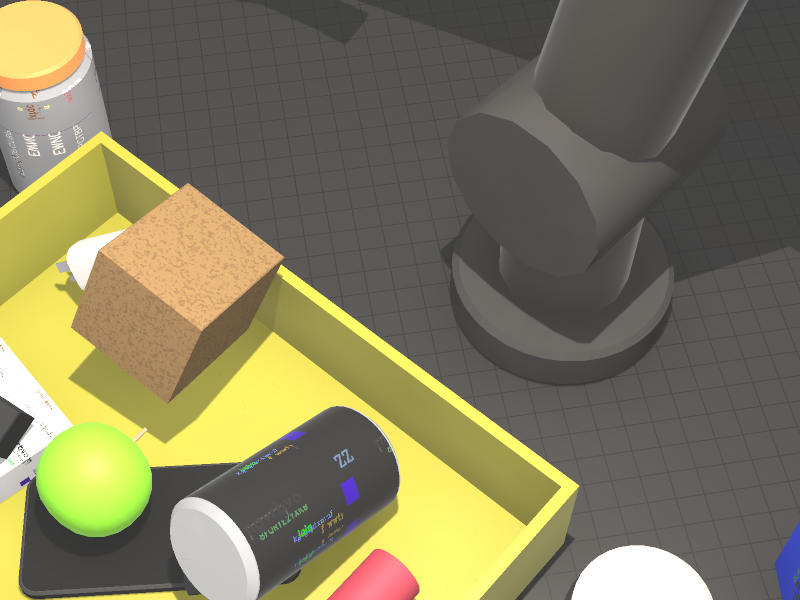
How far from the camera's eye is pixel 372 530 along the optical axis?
0.82 meters

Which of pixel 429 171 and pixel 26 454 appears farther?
pixel 429 171

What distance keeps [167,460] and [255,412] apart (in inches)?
2.40

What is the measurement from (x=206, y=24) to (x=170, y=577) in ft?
1.47

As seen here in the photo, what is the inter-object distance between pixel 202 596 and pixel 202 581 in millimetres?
55

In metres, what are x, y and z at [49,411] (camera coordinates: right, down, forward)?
(-0.208, 0.066, 0.828)

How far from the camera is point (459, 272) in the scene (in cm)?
88.3

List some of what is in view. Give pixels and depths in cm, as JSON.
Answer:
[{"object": "jar", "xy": [45, 89], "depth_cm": 85.9}]

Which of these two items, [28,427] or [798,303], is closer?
[28,427]

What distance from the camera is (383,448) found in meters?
0.78

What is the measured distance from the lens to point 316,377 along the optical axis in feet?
2.87

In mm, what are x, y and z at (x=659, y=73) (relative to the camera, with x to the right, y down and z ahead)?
(124, -108, 668)

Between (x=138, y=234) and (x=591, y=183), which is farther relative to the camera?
(x=138, y=234)

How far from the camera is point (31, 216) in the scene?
873 mm

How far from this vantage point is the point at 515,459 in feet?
2.54

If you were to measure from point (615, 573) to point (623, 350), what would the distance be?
0.727ft

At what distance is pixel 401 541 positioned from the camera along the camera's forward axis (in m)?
0.81

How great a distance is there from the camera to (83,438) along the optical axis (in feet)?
2.51
